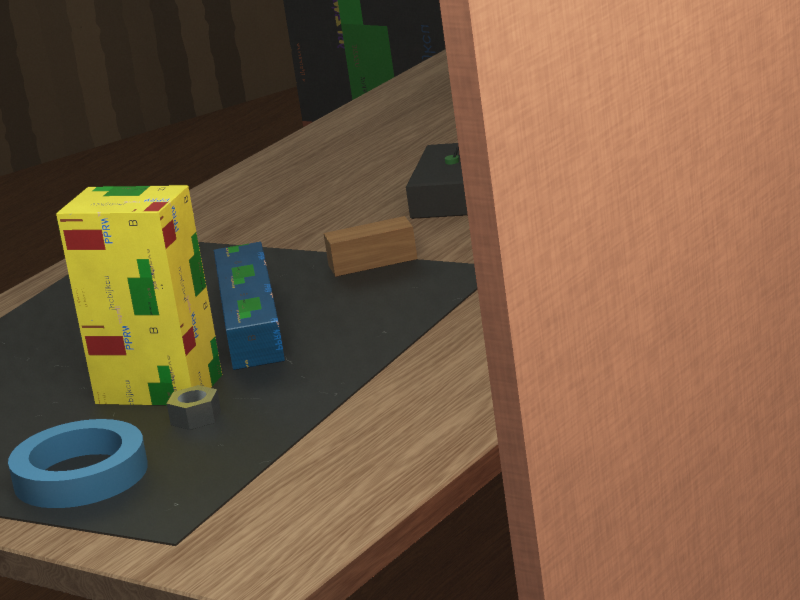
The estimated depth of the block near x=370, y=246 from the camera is 2.2 m.
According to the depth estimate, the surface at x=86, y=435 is 1.9 m from the camera.
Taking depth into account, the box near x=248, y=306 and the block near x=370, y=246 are 0.2 m apart.
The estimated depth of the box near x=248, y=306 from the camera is 2.0 m.
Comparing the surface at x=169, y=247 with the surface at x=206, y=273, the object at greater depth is the surface at x=206, y=273.
